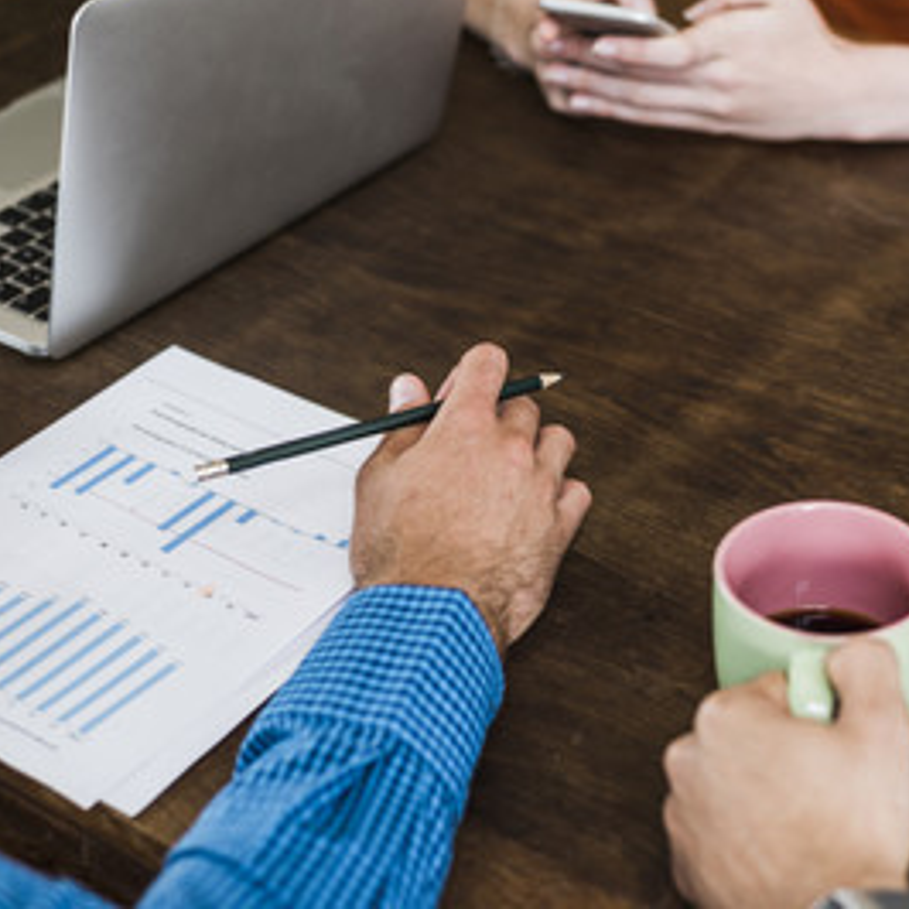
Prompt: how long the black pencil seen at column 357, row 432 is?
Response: 15.9 centimeters

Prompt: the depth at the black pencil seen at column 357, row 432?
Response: 108.9 centimeters

